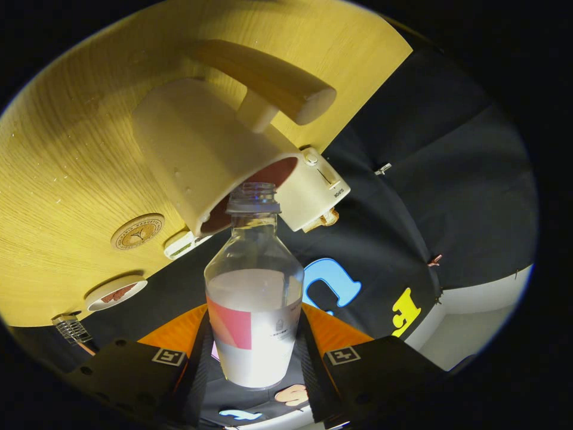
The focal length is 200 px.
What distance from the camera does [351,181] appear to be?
39.91 inches

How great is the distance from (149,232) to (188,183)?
0.756 ft

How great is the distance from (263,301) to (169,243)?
28.9 cm

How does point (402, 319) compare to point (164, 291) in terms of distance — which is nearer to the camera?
point (164, 291)

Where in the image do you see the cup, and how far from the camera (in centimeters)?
(205,149), 7.1 centimeters

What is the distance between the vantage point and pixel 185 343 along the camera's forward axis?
6.9 centimetres

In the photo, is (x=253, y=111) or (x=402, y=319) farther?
(x=402, y=319)

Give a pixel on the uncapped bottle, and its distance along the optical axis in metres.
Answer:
(253, 286), 0.091 metres

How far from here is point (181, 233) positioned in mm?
325

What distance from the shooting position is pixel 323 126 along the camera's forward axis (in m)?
0.444

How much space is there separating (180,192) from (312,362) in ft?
0.354

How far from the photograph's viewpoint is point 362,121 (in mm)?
962

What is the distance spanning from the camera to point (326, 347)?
76mm

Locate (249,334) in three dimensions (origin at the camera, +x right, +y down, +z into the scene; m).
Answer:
(-0.018, 0.076, 0.088)

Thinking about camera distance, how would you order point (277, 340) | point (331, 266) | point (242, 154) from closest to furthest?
point (242, 154) < point (277, 340) < point (331, 266)

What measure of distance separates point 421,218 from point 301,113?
131.9 centimetres

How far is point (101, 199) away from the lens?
0.123 metres

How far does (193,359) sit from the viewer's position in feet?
0.191

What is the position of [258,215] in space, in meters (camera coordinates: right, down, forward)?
(-0.014, 0.000, 0.102)
